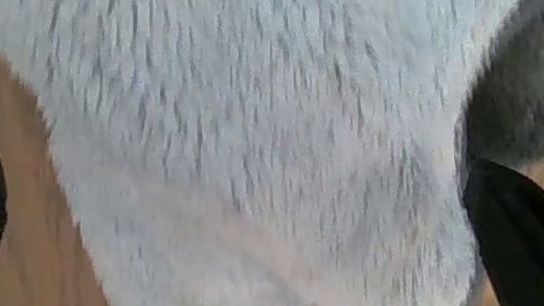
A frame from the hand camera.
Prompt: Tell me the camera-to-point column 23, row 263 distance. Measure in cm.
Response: 21.3 centimetres

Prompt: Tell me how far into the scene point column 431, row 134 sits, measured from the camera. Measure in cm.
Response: 12.6 centimetres

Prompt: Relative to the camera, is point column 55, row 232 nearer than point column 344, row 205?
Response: no

